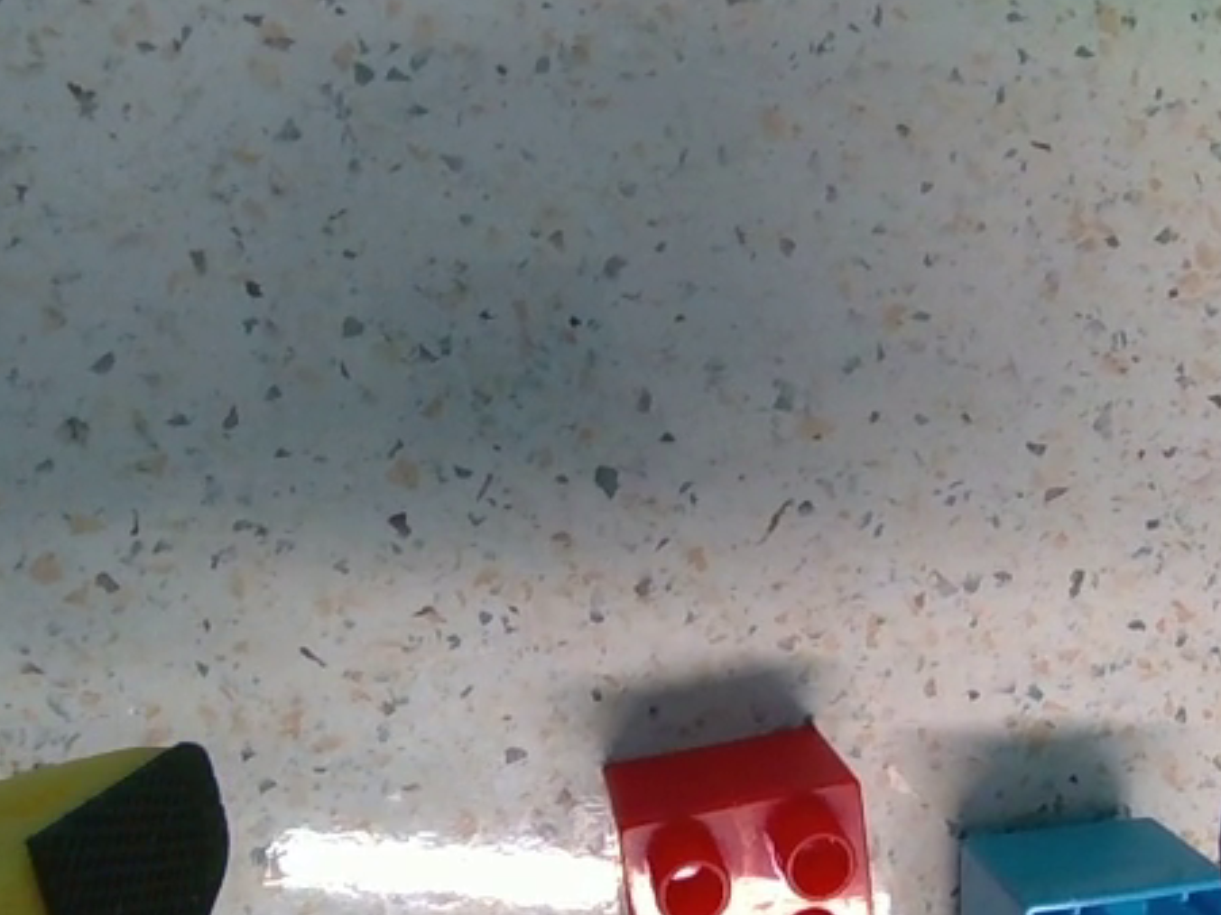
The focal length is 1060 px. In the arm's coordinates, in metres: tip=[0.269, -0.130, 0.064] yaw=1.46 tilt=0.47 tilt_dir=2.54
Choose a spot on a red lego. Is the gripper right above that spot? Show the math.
Red lego: pixel (743, 835)
Where the gripper would land: (634, 641)
Offset right in the picture ≈ 0.011 m
Offset up in the picture ≈ -0.021 m
Picture right, in the arm's axes = (cos(yaw), sin(yaw)) = (cos(1.46), sin(1.46)) = (0.111, 0.994)
Picture up, in the arm's axes = (-sin(yaw), cos(yaw)) = (-0.994, 0.111)
Move = offset right × picture right + offset up × picture up = 0.011 × (0.111, 0.994) + (-0.021) × (-0.994, 0.111) = (0.022, 0.009) m
Goal = tip + move = (0.269, -0.130) + (0.022, 0.009) = (0.291, -0.121) m
Length of the move = √(0.022² + 0.009²) = 0.024 m
Lined up (within 0.02 m)? 0.024 ≥ 0.02, so no
